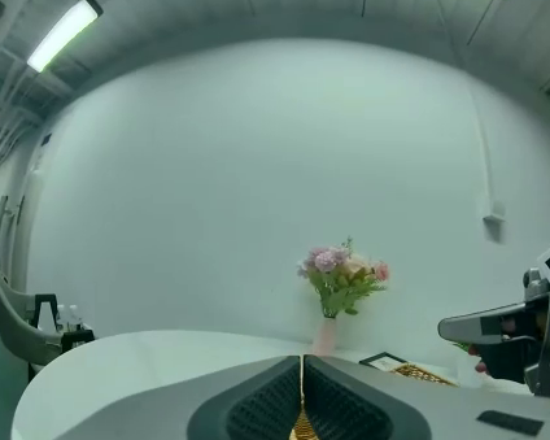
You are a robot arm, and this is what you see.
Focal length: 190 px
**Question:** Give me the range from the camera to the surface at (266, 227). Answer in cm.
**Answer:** The surface at (266, 227) sits about 68.1 cm away.

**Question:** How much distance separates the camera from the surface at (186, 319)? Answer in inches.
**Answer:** It's roughly 26.0 in from the lens.

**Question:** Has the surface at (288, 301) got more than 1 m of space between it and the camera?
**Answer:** no

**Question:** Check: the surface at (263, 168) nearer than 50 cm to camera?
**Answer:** no

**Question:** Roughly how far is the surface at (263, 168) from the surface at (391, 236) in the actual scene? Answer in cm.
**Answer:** Looks like 51.5 cm.

